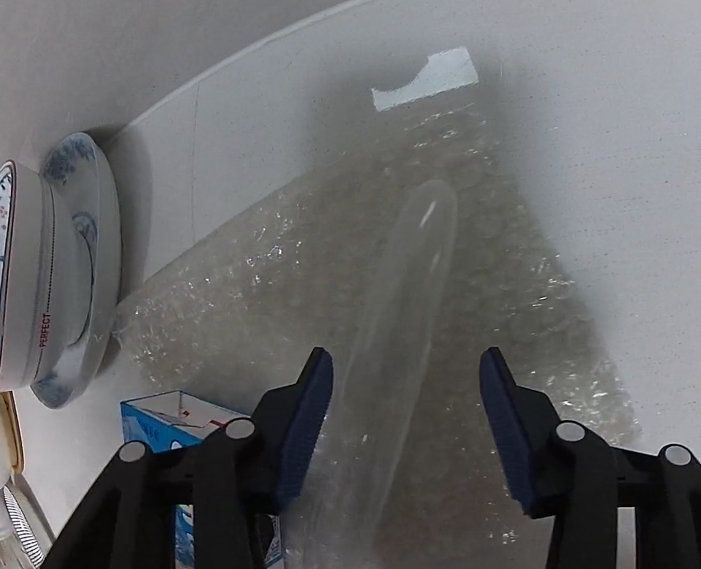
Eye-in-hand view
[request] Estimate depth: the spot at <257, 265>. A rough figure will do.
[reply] ~17 centimetres
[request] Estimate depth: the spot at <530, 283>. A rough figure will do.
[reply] ~13 centimetres
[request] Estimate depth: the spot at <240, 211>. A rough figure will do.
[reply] ~18 centimetres
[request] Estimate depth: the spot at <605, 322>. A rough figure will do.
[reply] ~12 centimetres
